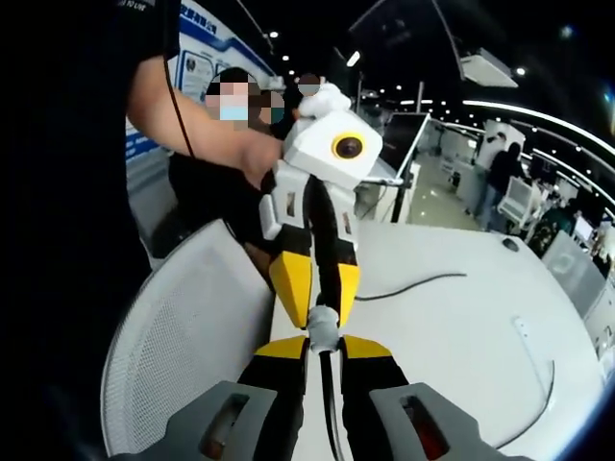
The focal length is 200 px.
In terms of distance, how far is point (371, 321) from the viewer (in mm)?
340

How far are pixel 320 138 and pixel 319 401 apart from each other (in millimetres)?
310

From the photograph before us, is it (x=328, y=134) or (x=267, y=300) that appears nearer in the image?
(x=328, y=134)

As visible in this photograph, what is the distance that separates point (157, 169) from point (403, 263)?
1.641 m

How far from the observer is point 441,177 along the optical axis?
384.7cm

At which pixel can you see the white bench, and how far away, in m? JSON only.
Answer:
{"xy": [452, 336], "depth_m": 0.300}

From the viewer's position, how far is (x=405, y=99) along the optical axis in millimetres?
3347

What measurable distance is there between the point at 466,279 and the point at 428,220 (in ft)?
7.730

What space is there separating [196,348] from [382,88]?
5.014 m

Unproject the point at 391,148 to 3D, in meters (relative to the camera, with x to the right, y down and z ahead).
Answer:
(0.270, -0.330, 0.654)

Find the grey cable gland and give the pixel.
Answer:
[323, 328]

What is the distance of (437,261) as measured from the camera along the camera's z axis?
1.635 feet

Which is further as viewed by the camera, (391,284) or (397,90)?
(397,90)

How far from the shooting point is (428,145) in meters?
4.059

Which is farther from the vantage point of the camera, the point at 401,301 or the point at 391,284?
the point at 391,284

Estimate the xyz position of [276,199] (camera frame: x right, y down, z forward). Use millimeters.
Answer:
(-30, -29, 145)

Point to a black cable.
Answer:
[329, 399]

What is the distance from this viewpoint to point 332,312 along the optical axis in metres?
0.119

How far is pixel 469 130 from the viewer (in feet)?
10.081

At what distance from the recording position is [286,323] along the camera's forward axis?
327 millimetres
